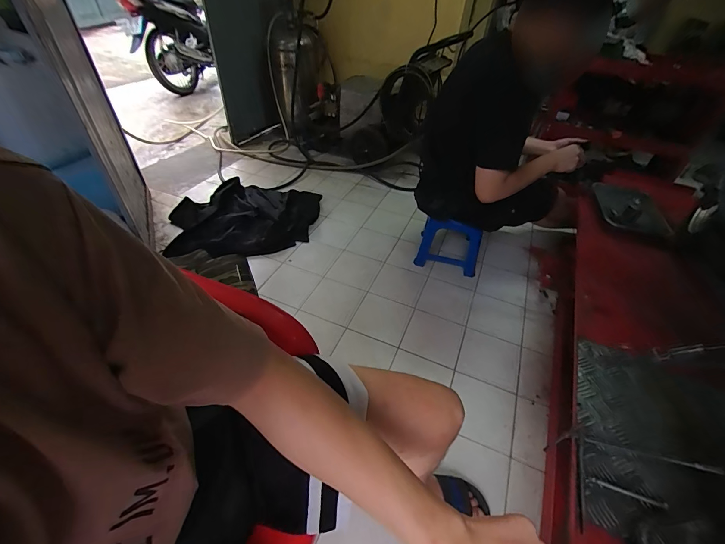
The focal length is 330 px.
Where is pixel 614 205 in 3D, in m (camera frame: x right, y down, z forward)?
(0.957, -0.253, 1.262)

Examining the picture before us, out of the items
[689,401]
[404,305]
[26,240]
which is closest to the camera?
[26,240]

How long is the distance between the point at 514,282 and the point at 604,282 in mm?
465

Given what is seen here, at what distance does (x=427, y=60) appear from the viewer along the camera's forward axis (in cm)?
183.6

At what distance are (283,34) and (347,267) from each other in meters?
1.58

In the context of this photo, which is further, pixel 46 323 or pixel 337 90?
pixel 337 90

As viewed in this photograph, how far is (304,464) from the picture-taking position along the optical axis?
32.9 cm

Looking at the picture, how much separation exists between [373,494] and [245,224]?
1375mm

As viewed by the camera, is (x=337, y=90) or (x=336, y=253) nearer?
(x=336, y=253)

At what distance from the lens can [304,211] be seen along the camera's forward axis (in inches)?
65.29

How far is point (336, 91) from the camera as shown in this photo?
6.959 feet

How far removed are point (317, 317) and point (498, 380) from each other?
0.65 m

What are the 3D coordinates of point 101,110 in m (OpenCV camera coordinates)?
(-1.170, -0.724, 1.487)

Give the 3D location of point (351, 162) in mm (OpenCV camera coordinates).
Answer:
(-75, -714, 2169)

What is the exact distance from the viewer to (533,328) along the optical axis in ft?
4.07

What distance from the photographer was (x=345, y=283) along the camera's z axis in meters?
1.37

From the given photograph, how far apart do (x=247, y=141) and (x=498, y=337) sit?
83.46 inches

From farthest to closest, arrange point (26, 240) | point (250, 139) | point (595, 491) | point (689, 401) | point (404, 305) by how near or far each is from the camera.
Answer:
point (250, 139)
point (404, 305)
point (689, 401)
point (595, 491)
point (26, 240)

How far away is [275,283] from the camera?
1.37 m

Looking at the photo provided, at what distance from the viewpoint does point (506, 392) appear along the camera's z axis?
1.05 metres

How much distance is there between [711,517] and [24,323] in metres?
0.88

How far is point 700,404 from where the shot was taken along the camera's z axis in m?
0.73

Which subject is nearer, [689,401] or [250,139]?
[689,401]
